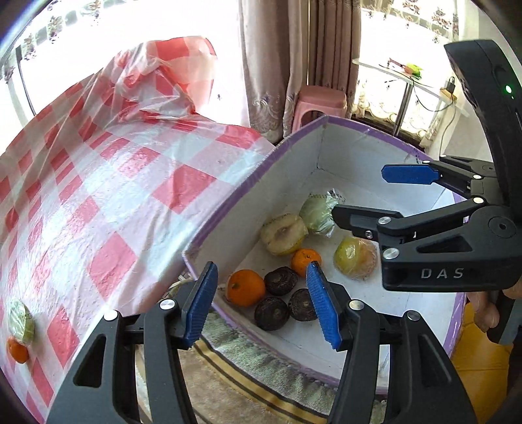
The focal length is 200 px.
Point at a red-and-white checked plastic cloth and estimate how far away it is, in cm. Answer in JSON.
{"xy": [109, 181], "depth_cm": 21.9}
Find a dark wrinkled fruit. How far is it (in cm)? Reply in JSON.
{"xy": [272, 312], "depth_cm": 20.0}
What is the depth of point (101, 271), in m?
0.144
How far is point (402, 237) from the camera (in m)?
0.080
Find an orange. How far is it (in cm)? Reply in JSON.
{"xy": [245, 286], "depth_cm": 21.0}
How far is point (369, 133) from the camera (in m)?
0.271
